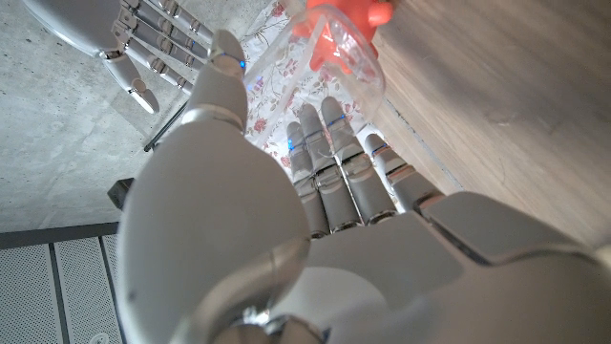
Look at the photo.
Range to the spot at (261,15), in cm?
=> 76.2 centimetres
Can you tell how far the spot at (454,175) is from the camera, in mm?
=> 249 millimetres
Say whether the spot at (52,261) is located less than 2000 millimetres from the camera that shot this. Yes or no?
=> yes
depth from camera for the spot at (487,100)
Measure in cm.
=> 11.8 centimetres
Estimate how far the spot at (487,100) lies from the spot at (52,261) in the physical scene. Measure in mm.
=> 1735 millimetres
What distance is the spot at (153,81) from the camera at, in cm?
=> 82.6 centimetres
